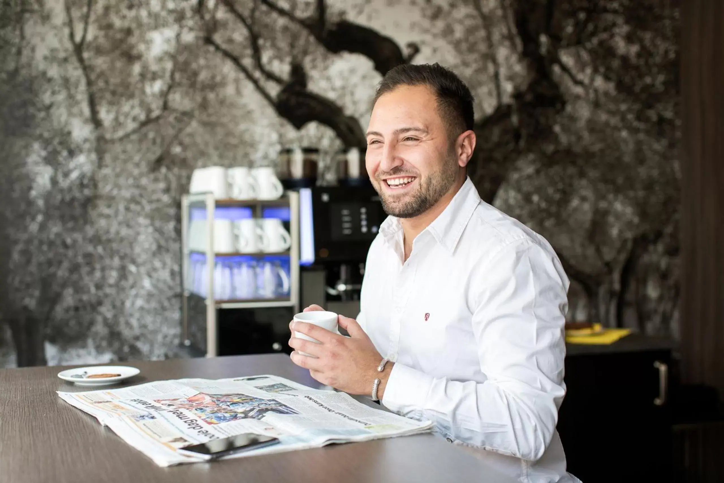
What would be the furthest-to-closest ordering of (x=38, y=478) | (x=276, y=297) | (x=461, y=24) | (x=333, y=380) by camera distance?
(x=461, y=24)
(x=276, y=297)
(x=333, y=380)
(x=38, y=478)

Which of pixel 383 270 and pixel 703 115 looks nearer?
pixel 383 270

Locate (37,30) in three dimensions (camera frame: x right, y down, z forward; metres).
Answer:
(-1.68, -1.10, 3.89)

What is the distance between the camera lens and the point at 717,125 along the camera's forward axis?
4746 mm

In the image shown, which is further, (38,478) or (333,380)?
(333,380)

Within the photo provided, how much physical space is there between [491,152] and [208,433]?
12.6ft

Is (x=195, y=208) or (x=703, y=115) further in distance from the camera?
(x=703, y=115)

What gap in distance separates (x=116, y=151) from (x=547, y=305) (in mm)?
3134

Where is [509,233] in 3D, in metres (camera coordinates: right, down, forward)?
(0.31, -0.02, 1.56)

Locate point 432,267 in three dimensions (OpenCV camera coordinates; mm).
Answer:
(159, 59, 1685)

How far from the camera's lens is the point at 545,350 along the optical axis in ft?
4.60

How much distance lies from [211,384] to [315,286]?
2306mm

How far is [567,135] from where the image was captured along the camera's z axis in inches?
194

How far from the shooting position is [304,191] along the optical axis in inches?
153

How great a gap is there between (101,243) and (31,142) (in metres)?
0.63

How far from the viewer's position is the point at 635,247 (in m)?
5.08

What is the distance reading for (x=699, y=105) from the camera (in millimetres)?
4898

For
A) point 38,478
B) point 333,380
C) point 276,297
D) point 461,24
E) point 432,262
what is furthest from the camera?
point 461,24

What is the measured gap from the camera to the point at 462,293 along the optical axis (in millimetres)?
1576

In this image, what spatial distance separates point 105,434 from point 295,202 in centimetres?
259

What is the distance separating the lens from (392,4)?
4.55 metres

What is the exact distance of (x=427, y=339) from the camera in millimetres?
1640

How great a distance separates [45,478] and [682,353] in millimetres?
4766
